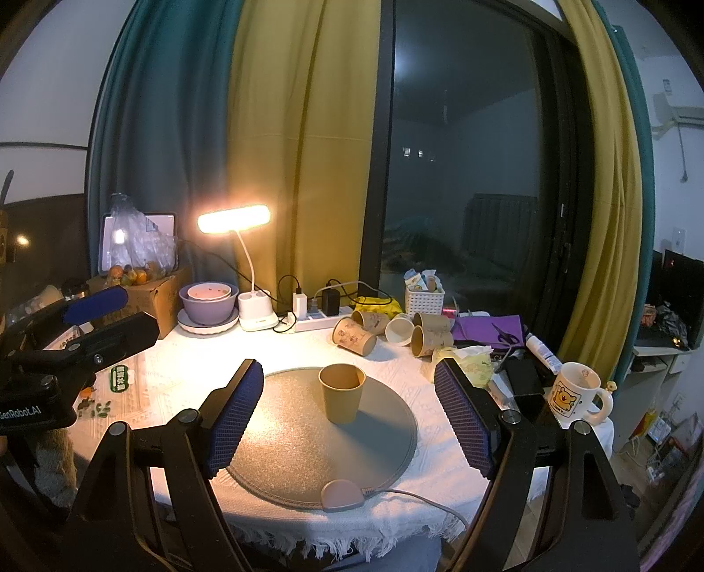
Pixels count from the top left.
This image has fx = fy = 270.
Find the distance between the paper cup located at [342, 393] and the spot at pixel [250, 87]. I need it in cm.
68.9 cm
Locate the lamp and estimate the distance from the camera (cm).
[233, 218], 51.5 cm
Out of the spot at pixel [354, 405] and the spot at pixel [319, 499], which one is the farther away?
the spot at pixel [354, 405]
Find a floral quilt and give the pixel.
I'd need a view that shows the floral quilt, and this one doesn't.
